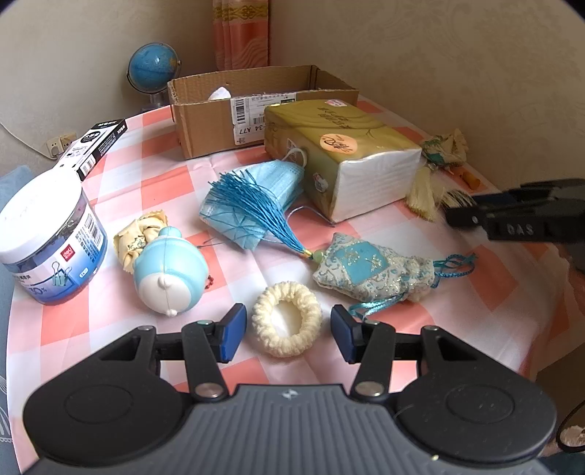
The estimated depth of the open cardboard box seen at (208, 120) from the camera is twenty-six centimetres.
Of the tissue pack seen at (340, 146) and the cream scrunchie seen at (287, 325), the one with the larger depth is the tissue pack.
The range from the camera to the blue tassel seen at (256, 212) is nineteen centimetres.
From the lens, the spot at (288, 445) is about four centimetres away.
Measured from the camera, the closer of the blue squishy toy seen at (170, 270) and the blue sachet seen at (369, 266) is the blue squishy toy.
Measured from the camera, the spot at (241, 28) is sixty-three centimetres away.
The spot at (374, 104) is at a depth of forty-four centimetres.
The distance from the camera to the spot at (365, 236) comes out to twenty-two centimetres.
